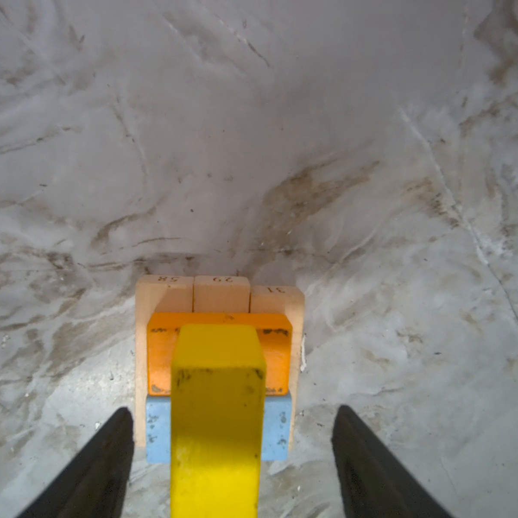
horizontal and vertical fingertip correction for the orange oblong block at (273,326) (millimetres; use signs: + is left and up): (-17, 12)
TCP approach distance the orange oblong block at (273,326) (millimetres): 31
